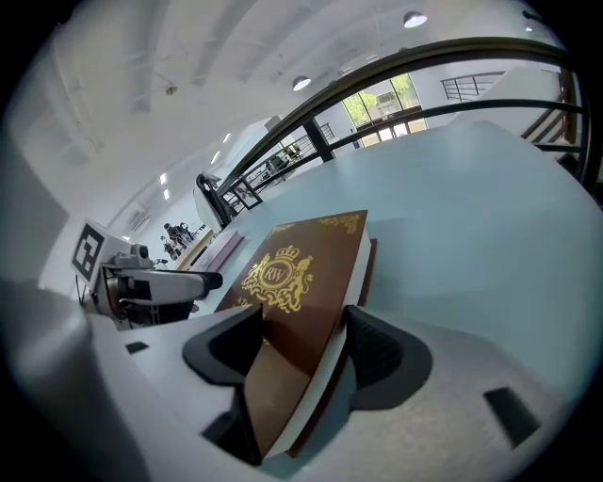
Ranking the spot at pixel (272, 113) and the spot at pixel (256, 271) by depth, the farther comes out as the spot at pixel (272, 113).
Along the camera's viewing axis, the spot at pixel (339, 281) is 10.9 centimeters out.
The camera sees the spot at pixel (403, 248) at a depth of 13.3 centimeters.
